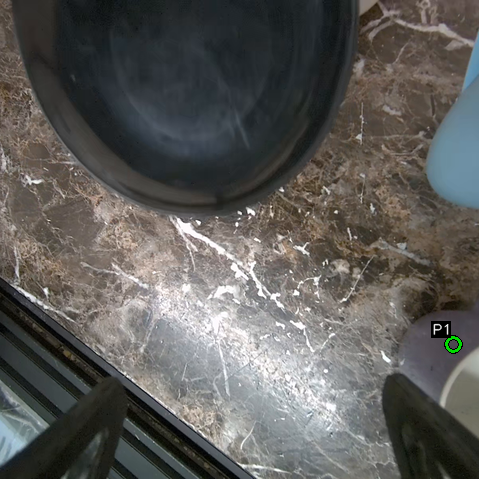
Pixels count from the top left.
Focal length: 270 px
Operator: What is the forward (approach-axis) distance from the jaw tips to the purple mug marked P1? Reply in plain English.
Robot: The along-axis distance from the fingertips to the purple mug marked P1 works out to 4.5 centimeters.
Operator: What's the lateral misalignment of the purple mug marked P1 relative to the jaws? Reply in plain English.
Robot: The left/right gap between the gripper fingers and the purple mug marked P1 measures 11.1 centimeters to the right.
